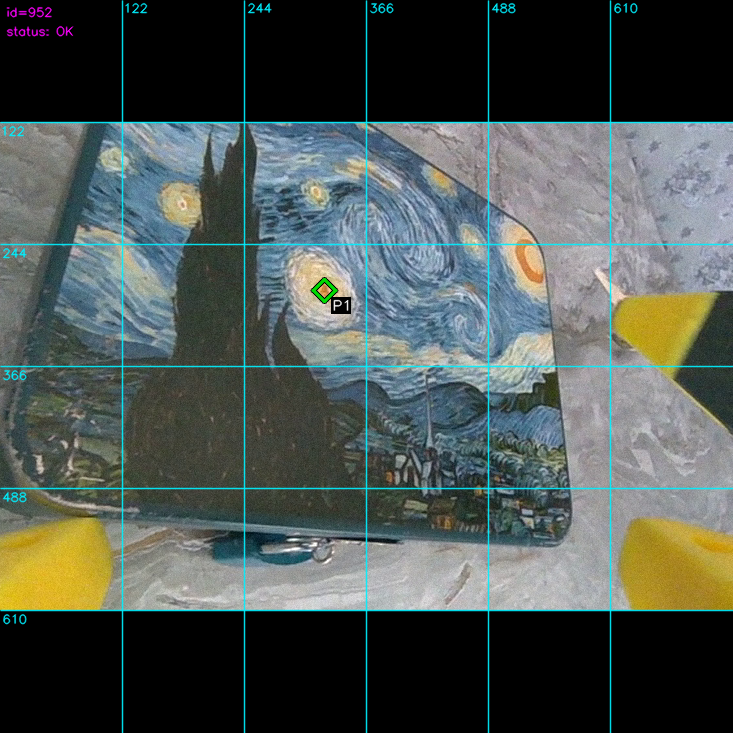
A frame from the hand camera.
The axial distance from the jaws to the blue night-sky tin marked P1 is 6.1 centimeters.
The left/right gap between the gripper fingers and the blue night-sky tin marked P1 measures 1.0 centimeters to the left.
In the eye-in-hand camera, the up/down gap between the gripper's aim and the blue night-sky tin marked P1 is 2.9 centimeters up.
